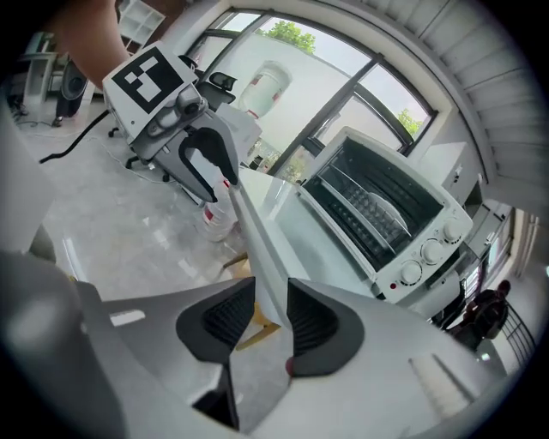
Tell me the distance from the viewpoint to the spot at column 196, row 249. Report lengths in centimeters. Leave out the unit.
79.2

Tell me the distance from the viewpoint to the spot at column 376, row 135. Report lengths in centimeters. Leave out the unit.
102.5

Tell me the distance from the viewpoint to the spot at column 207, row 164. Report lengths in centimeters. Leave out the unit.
91.9

